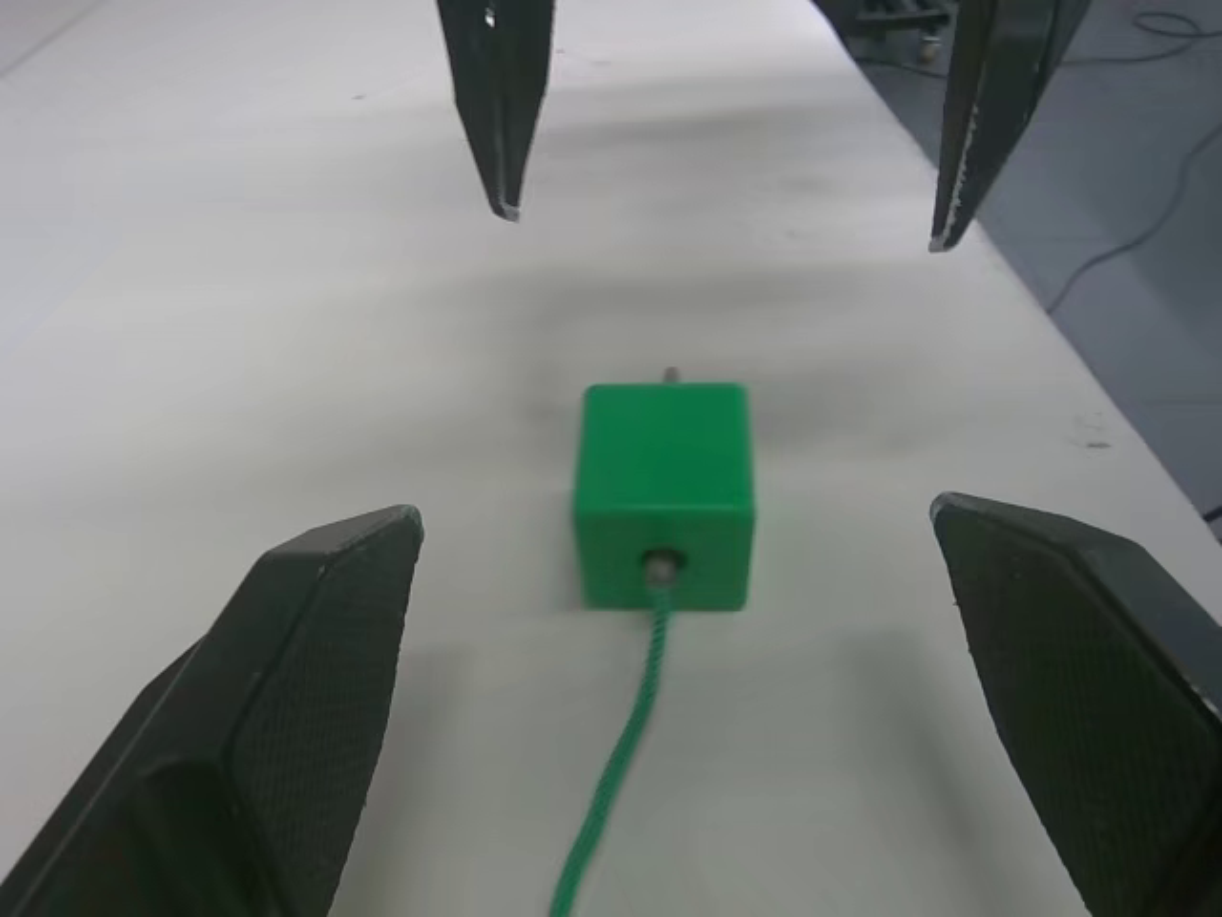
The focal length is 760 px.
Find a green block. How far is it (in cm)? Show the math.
Position in the image: (663, 459)
Edges: (575, 496), (753, 496)
Span in the image = 753 - 575 = 178 px
True span ≈ 2.7 cm
Distance from the camera = focal length × true span / span in the image = 760 × 2.7 / 178 = 11.5 cm
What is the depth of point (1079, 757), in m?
0.07
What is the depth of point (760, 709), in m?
0.12
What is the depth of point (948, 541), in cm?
9.6
